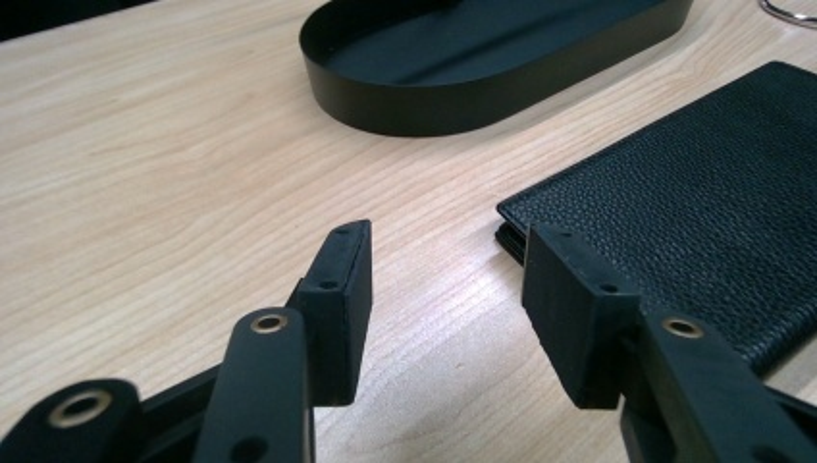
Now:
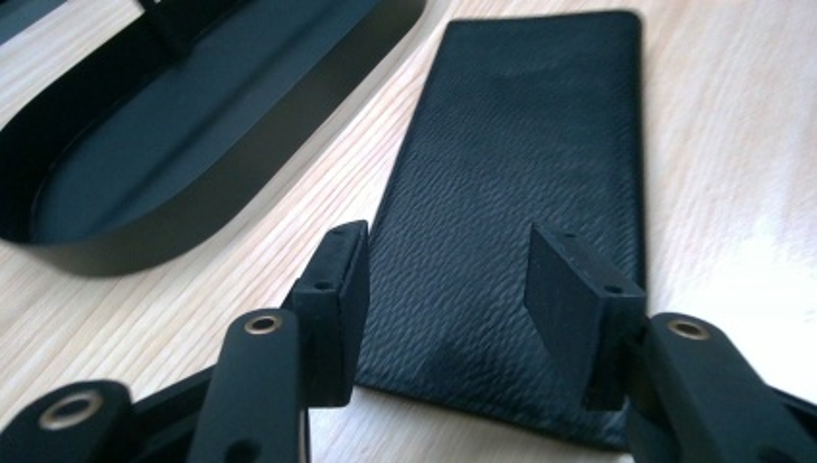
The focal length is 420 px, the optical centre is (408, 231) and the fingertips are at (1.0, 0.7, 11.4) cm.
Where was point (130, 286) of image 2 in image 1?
[396, 144]
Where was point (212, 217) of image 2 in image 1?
[468, 118]
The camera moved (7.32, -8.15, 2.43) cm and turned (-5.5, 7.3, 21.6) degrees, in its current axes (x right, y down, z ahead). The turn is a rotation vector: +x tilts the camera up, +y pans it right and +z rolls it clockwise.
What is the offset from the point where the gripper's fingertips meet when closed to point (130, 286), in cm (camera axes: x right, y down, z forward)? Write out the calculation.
Match in image 1: (396, 144)
Lens distortion: small
With the camera's turn undone = (396, 144) rotated by (5.5, -7.3, -21.6) degrees = (302, 121)
Parallax in x = 302 - 130 = 172 px
Pixels from centre = 302 - 408 = -106 px
Depth = (focal length * move right - pixels from centre * move ahead) / parallax = (420 * 7.32 - (-106) * 2.43) / 172 = (3074.4 - (-257.58)) / 172 = 3331.98 / 172 = 19.4 cm
Right of the camera ≈ -13.0 cm
Down from the camera ≈ 2.5 cm
Offset = (right, down, depth) - fingertips = (-13.0, 2.5, 19.4) - (1.0, 0.7, 11.4) = (-14.0, 1.8, 8.0) cm
Between the fingers? no
